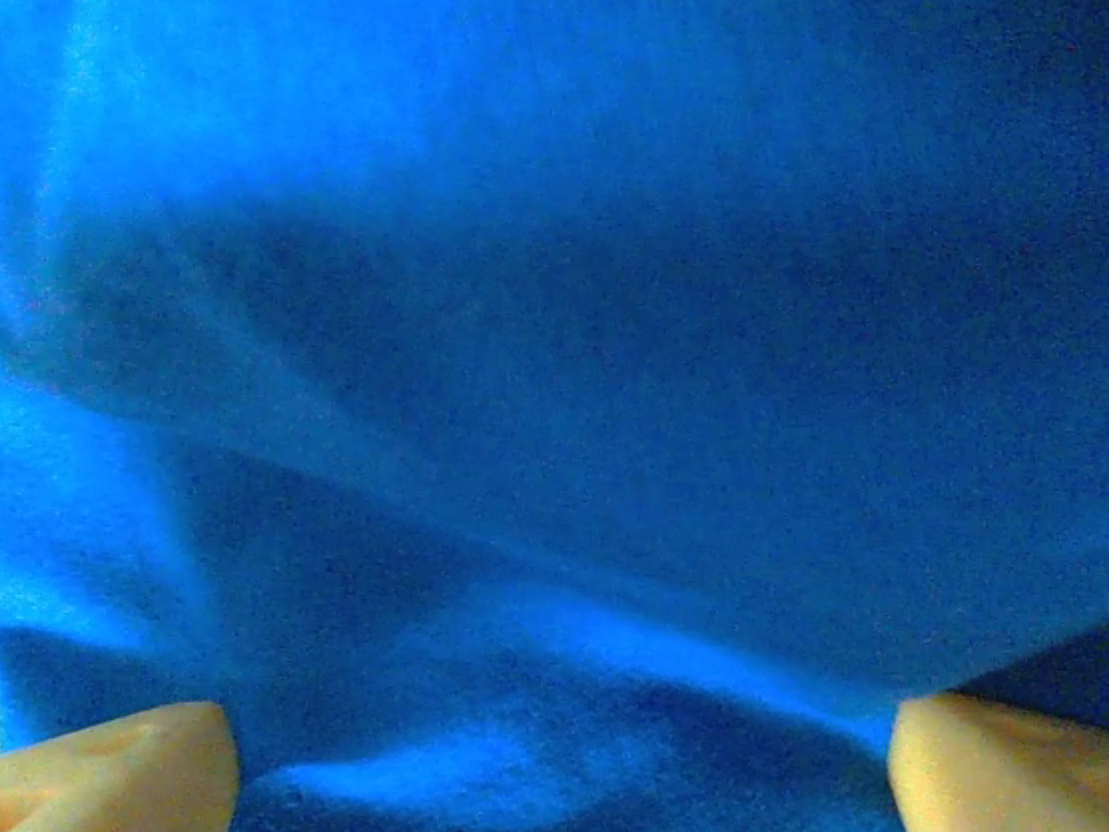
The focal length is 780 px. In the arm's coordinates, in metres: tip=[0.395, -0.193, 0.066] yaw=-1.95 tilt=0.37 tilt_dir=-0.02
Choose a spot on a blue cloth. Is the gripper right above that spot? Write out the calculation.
Blue cloth: pixel (553, 388)
Where the gripper would land: (566, 735)
Error right in the image ~ 0.000 m
Error up in the image ~ 0.041 m
Image right, in the arm's axes = (cos(yaw), sin(yaw)) = (cos(-1.95), sin(-1.95)) = (-0.370, -0.929)
Image up, in the arm's axes = (-sin(yaw), cos(yaw)) = (0.929, -0.370)
Move = error right * image right + error up * image up = 0.000 * (-0.370, -0.929) + 0.041 * (0.929, -0.370) = (0.038, -0.015) m
Goal = tip + move = (0.395, -0.193) + (0.038, -0.015) = (0.433, -0.208) m
Distance to move = sqrt(0.038**2 + (-0.015)**2) = 0.041 m
Lined up (within 0.02 m)? 0.041 >= 0.02, so no
